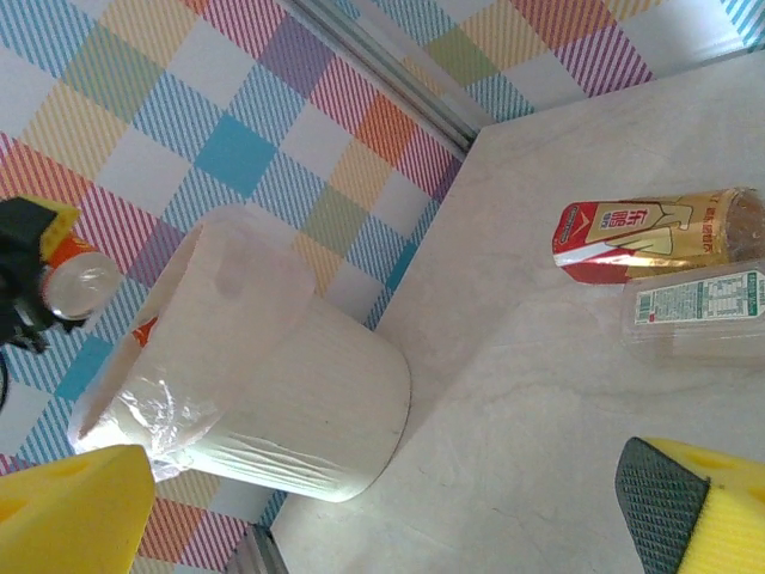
Would the hand remain short of the bin at (x=254, y=383) following a 10 centimeters forward move along its axis? Write 1 for yes and 0 for no. Answer: 1
By how much, and which way, is the green-and-white label at (x=734, y=295) off to the side of the gripper? (in cm) Just the number. Positive means right. Answer: 21.4
Need to know: does aligning with the bin at (x=254, y=383) require a leftward move of the jaws? Write 1 for yes and 0 for no. Answer: 1
